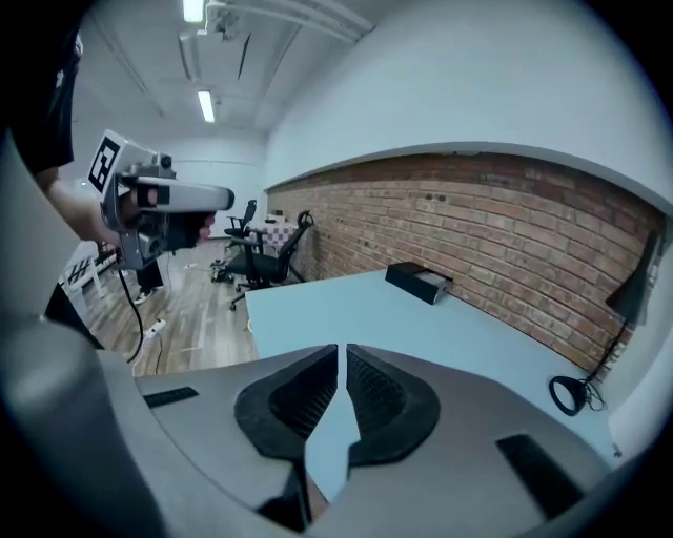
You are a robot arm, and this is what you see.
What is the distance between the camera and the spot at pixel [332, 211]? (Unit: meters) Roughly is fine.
about 1.4 m
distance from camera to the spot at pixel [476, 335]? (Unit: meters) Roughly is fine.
about 0.4 m
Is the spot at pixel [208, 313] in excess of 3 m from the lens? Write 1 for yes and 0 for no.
0
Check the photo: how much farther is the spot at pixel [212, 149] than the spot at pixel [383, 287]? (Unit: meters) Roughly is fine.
about 2.1 m
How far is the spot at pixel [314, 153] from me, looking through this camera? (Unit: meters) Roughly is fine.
about 1.3 m
